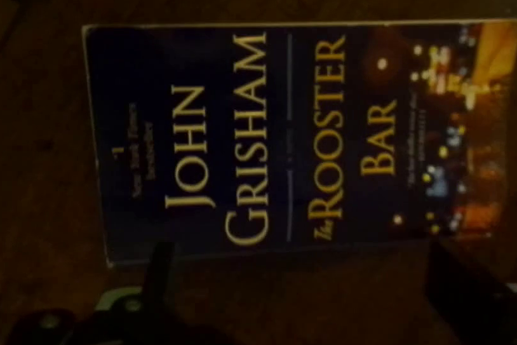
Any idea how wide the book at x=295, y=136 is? 4.0 inches
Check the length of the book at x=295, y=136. 7.5 inches
